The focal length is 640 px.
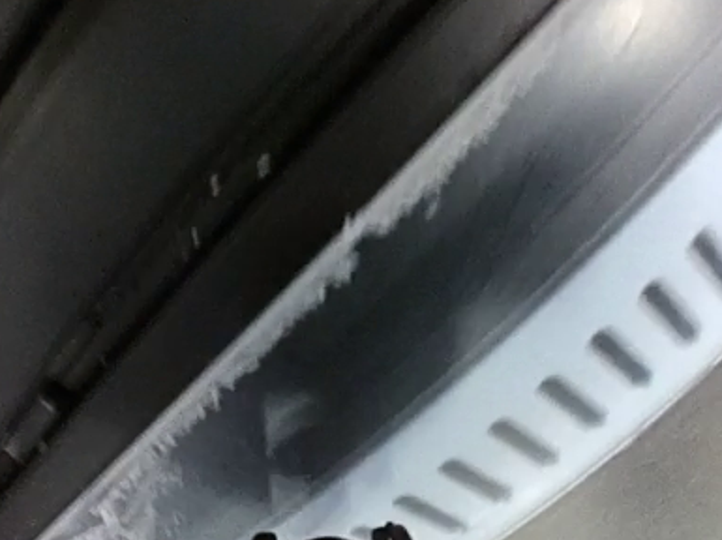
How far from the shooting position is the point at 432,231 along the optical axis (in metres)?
0.083

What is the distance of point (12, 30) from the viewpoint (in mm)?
66

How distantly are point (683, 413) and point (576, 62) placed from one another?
6.9cm

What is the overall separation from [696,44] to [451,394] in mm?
61

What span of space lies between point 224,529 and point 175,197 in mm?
63

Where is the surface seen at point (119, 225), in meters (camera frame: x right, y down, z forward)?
(-0.032, -0.005, 0.080)

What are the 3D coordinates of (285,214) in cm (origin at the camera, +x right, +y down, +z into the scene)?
(-1.0, -0.7, 8.1)

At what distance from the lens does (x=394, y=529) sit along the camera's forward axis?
9.0 cm

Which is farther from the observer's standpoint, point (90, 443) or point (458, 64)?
point (90, 443)

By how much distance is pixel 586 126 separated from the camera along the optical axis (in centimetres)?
7.8

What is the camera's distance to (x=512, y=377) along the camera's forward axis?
9.6 centimetres

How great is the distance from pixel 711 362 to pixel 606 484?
0.030 meters

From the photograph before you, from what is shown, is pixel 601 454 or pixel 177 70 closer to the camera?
pixel 177 70

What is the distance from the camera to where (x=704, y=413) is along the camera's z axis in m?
0.107

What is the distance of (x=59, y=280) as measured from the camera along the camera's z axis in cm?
8.3

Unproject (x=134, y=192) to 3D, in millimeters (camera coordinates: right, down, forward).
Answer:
(-29, -10, 77)

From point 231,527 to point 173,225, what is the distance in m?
0.058

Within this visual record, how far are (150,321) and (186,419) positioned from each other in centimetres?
1.8

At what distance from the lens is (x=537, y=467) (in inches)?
4.21

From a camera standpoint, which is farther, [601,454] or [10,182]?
[601,454]

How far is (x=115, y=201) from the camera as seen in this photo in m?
0.078
